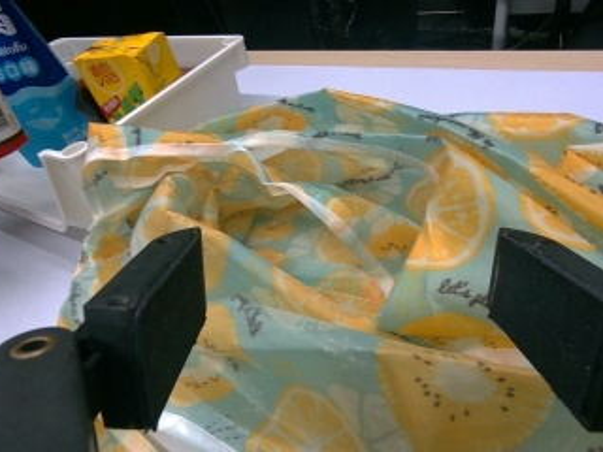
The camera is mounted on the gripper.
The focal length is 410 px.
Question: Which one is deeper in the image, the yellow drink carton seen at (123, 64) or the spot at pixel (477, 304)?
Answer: Looks like the yellow drink carton seen at (123, 64).

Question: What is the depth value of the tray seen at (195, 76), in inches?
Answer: Somewhere near 12.7 in.

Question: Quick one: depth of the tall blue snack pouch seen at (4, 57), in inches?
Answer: About 13.8 in from the camera.

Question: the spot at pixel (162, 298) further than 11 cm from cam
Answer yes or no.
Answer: No

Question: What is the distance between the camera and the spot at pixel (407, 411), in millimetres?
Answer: 113 mm.

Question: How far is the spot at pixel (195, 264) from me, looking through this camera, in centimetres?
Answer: I'd estimate 8.9 cm.

